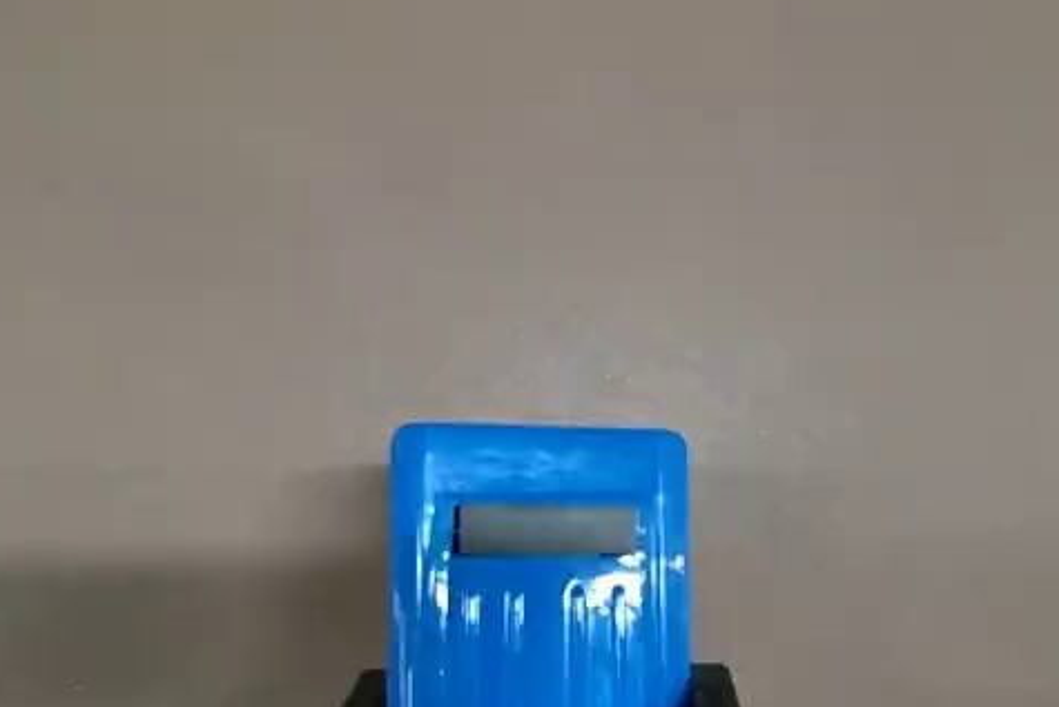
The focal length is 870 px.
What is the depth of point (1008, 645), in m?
0.22
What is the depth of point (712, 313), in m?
0.22
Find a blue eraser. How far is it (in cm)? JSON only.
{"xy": [538, 636], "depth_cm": 13.7}
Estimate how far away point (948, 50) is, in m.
0.24
